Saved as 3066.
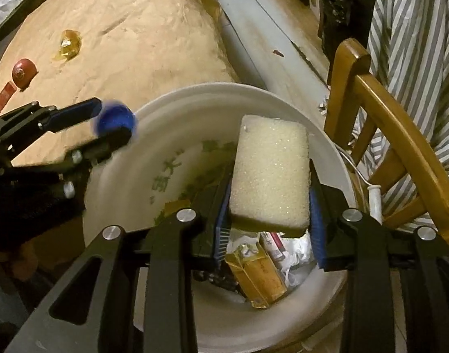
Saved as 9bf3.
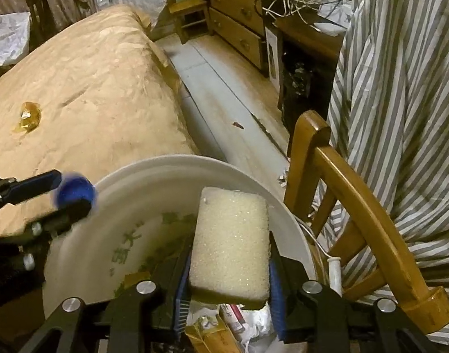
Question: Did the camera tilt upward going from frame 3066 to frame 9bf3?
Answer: yes

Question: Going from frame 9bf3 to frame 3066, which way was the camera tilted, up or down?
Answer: down

